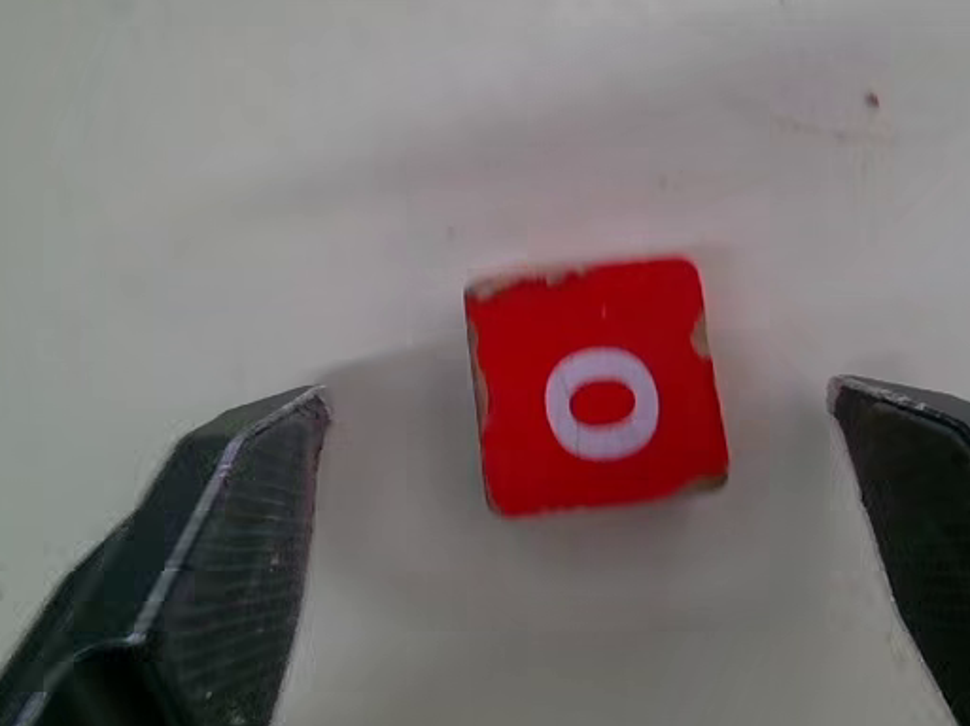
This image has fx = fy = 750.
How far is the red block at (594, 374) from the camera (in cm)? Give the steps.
Real size ≈ 3.0 cm
Edges: (582, 267), (610, 503)
Apparent size = √((610 − 582)² + (503 − 267)²) = 238 px
Distance = focal length × real size ÷ apparent size = 750 × 3.0 ÷ 238 = 9.5 cm
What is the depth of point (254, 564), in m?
0.072
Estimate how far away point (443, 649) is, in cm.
9.6
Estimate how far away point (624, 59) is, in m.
0.112
